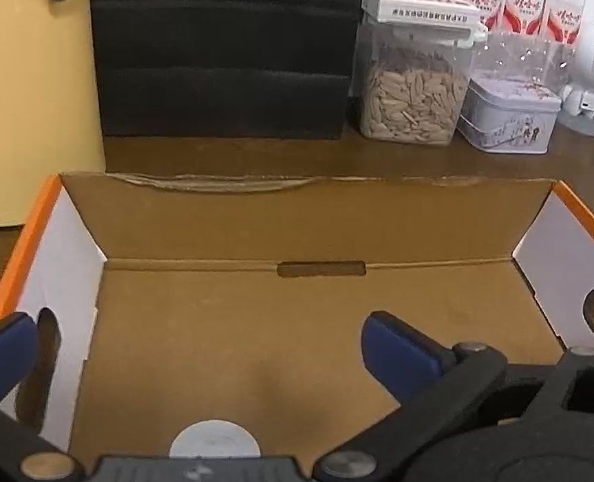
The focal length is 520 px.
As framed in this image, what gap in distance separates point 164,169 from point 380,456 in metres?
0.388

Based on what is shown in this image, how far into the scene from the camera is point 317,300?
12.46 inches

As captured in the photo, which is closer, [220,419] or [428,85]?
[220,419]

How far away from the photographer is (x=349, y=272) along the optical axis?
0.336 metres

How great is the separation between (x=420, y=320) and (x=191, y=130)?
27.7 cm

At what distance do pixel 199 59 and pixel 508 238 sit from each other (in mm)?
296

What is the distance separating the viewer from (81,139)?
33.9 centimetres

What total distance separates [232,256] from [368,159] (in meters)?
0.202

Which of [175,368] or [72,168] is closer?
[175,368]

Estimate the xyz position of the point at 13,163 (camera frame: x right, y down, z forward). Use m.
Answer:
(-0.188, -0.050, 0.302)

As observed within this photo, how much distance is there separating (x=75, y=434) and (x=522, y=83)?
1.743ft

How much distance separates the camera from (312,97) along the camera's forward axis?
0.461 metres

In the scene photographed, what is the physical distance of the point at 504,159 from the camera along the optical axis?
502 mm

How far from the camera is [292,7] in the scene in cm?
41.0

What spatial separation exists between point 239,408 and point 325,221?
0.410ft

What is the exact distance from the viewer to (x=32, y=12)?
255mm

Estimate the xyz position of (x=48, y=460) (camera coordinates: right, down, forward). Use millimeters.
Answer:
(-32, 31, 59)

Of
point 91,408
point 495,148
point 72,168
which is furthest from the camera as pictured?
point 495,148

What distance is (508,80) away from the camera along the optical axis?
0.515m

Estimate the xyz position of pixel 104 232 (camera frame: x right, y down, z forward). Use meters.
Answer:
(-0.115, -0.004, 0.295)

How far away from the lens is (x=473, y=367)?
0.097 m

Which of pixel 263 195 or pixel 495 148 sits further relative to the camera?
pixel 495 148

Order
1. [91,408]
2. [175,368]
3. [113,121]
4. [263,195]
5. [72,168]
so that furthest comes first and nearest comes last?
[113,121] > [72,168] > [263,195] > [175,368] > [91,408]
